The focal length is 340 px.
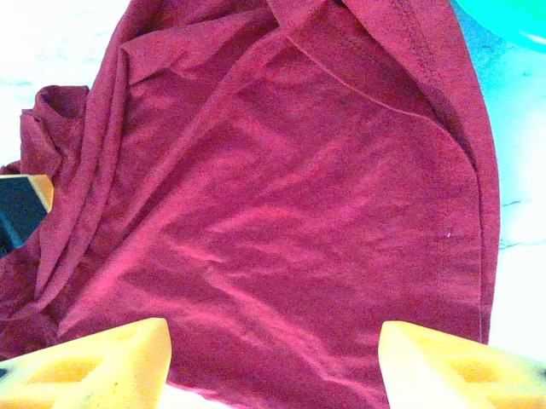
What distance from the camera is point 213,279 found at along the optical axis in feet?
0.95

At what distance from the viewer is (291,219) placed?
0.26 meters

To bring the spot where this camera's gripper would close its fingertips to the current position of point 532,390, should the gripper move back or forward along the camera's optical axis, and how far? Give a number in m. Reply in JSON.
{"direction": "back", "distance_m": 0.035}

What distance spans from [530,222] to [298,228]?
0.14 metres

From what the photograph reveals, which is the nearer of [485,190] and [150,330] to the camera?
[150,330]

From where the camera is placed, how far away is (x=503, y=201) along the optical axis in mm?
201

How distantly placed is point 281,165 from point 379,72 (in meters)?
0.09

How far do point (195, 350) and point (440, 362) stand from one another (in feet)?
0.90

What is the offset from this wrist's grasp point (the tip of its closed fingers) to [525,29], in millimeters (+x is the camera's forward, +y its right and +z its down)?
(25, 89, -99)

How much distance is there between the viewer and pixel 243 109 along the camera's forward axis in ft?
0.87

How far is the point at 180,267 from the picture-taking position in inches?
11.93

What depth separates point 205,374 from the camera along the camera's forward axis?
29.3 cm

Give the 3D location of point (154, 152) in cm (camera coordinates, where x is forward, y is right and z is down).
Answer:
(30.3, -10.7, -5.0)

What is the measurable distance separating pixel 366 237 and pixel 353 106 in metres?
0.09

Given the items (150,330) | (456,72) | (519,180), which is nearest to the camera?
(150,330)

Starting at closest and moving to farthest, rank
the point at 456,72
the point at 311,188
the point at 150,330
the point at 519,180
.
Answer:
the point at 150,330 < the point at 456,72 < the point at 519,180 < the point at 311,188

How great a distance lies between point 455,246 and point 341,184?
3.26 inches

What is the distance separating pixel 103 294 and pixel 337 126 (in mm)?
286

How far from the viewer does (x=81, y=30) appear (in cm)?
33.7

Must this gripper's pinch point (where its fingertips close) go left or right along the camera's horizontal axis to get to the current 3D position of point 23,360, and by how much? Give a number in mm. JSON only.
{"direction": "left", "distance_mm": 51}

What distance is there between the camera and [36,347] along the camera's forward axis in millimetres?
388

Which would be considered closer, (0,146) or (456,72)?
(456,72)

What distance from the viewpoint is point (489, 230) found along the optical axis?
7.87 inches

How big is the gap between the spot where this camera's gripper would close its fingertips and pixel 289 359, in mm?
190

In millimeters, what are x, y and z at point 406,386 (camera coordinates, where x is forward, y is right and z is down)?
(76, 30, 41)

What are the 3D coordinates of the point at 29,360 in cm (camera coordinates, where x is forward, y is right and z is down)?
(6.8, -5.0, 3.1)
